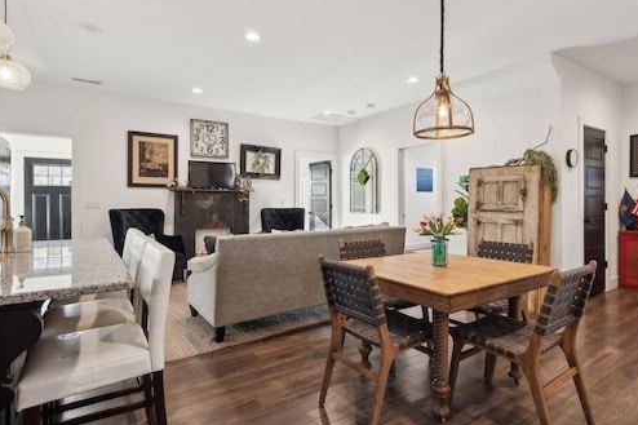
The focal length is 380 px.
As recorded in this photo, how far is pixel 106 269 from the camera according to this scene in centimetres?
160

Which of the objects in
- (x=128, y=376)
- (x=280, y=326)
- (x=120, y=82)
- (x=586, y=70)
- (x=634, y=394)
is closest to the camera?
(x=128, y=376)

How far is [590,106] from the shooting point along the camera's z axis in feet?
14.1

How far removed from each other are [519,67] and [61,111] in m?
5.85

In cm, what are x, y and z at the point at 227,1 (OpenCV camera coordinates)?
(-69, -163, 296)

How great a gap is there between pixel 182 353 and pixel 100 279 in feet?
5.98

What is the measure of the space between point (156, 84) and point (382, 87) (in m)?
3.01

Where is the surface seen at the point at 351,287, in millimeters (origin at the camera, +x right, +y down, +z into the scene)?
(175, 383, 1931)

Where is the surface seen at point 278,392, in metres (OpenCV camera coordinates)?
(-0.24, 1.10, 2.35)

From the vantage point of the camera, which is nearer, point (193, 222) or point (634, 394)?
point (634, 394)

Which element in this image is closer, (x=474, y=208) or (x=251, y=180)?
(x=474, y=208)

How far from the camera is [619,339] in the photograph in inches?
118

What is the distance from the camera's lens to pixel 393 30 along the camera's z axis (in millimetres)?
3361

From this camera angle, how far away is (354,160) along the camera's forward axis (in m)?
7.23

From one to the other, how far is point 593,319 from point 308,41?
3882 millimetres

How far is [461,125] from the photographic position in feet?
8.09

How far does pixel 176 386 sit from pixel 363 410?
3.92 ft

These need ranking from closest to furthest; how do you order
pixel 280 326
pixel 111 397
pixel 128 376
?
pixel 128 376, pixel 111 397, pixel 280 326

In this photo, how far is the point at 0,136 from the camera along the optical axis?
5.15 meters

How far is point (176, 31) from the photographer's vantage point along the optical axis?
3520 mm

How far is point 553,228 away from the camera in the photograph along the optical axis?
3.96 meters

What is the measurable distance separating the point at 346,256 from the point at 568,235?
274 cm

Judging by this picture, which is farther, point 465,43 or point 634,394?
point 465,43
